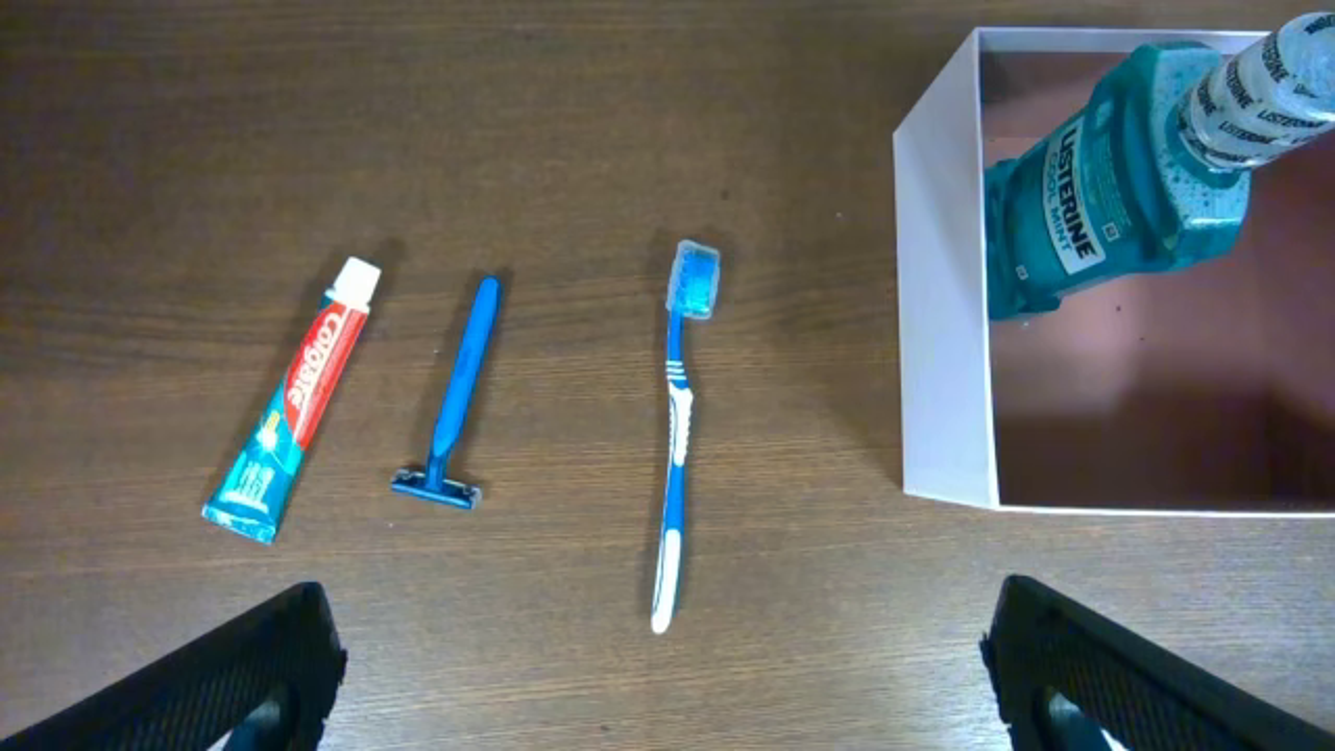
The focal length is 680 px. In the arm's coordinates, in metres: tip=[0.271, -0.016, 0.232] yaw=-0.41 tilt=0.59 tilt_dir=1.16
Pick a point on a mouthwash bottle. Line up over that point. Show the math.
Mouthwash bottle: pixel (1119, 201)
Spot straight below the gripper: (664, 511)
Error right in the picture ≈ 0.156 m
Error up in the picture ≈ 0.113 m
Picture right, in the arm's axes = (cos(yaw), sin(yaw)) = (cos(-0.41), sin(-0.41)) = (0.917, -0.399)
Picture up, in the arm's axes = (-sin(yaw), cos(yaw)) = (0.399, 0.917)
Move = error right · picture right + error up · picture up = 0.156 · (0.917, -0.399) + 0.113 · (0.399, 0.917) = (0.188, 0.041) m
Goal = tip + move = (0.271, -0.016) + (0.188, 0.041) = (0.459, 0.025) m
Length of the move = √(0.188² + 0.041²) = 0.192 m
Lined up already (within 0.02 m)? 0.192 ≥ 0.02, so no
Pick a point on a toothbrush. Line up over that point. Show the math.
Toothbrush: pixel (693, 288)
Spot straight below the gripper: (664, 511)
Error right in the picture ≈ 0.012 m
Error up in the picture ≈ 0.108 m
Picture right, in the arm's axes = (cos(yaw), sin(yaw)) = (cos(-0.41), sin(-0.41)) = (0.917, -0.399)
Picture up, in the arm's axes = (-sin(yaw), cos(yaw)) = (0.399, 0.917)
Move = error right · picture right + error up · picture up = 0.012 · (0.917, -0.399) + 0.108 · (0.399, 0.917) = (0.054, 0.094) m
Goal = tip + move = (0.271, -0.016) + (0.054, 0.094) = (0.325, 0.078) m
Length of the move = √(0.054² + 0.094²) = 0.108 m
Lined up already (within 0.02 m)? 0.108 ≥ 0.02, so no
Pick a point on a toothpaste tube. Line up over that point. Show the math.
Toothpaste tube: pixel (247, 503)
Spot straight below the gripper: (664, 511)
Error right in the picture ≈ -0.198 m
Error up in the picture ≈ 0.001 m
Picture right, in the arm's axes = (cos(yaw), sin(yaw)) = (cos(-0.41), sin(-0.41)) = (0.917, -0.399)
Picture up, in the arm's axes = (-sin(yaw), cos(yaw)) = (0.399, 0.917)
Move = error right · picture right + error up · picture up = -0.198 · (0.917, -0.399) + 0.001 · (0.399, 0.917) = (-0.181, 0.080) m
Goal = tip + move = (0.271, -0.016) + (-0.181, 0.080) = (0.090, 0.064) m
Length of the move = √((-0.181)² + 0.080²) = 0.198 m
Lined up already (within 0.02 m)? 0.198 ≥ 0.02, so no
